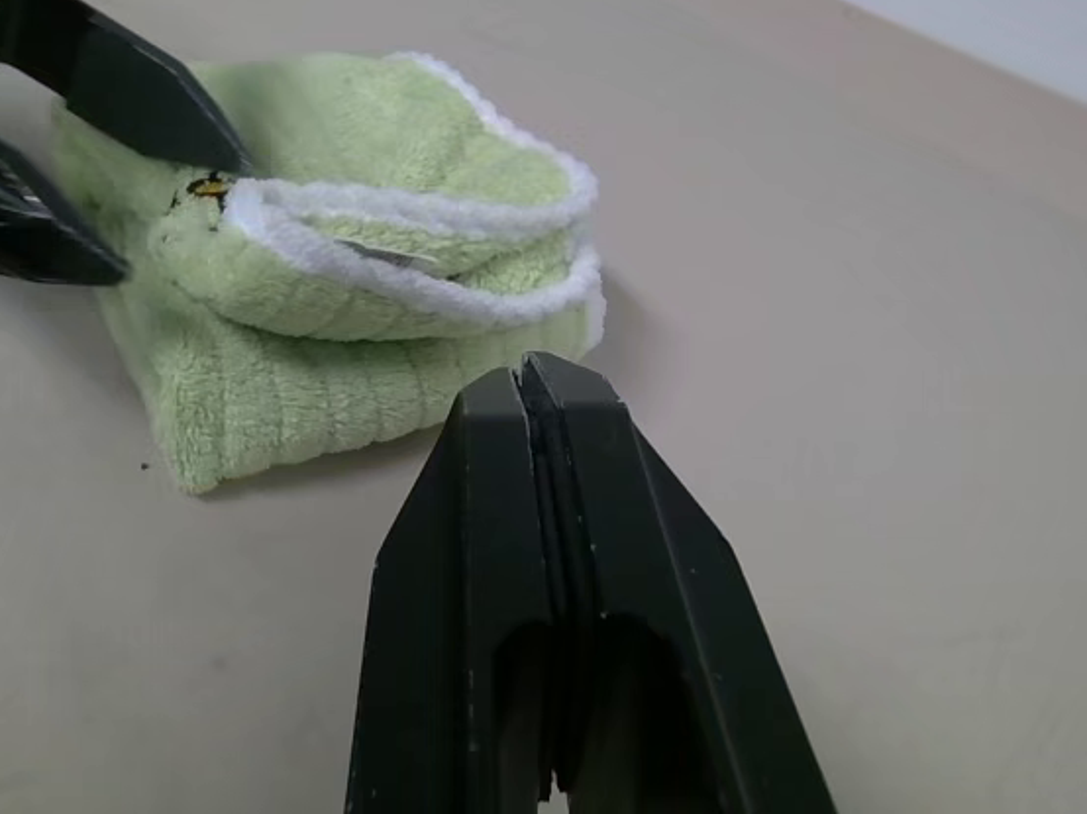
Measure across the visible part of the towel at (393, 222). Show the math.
Real size ~ 13.4 cm
Edge pixels: (103, 307), (586, 167)
Apparent size = sqrt((586 - 103)**2 + (307 - 167)**2) = 503 px
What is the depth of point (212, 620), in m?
0.14
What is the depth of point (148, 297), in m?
0.19
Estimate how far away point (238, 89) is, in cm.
23.5
